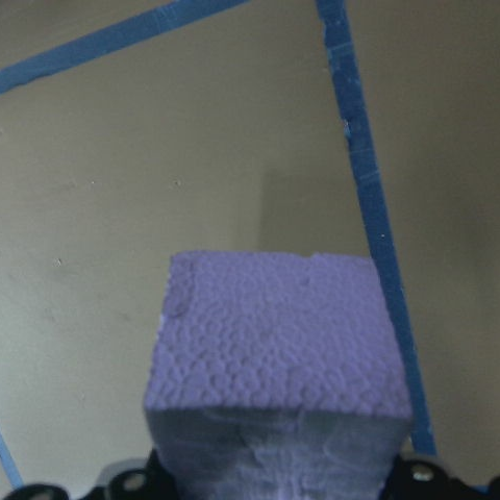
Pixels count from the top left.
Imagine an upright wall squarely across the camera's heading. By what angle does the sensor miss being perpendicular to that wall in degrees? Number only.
22
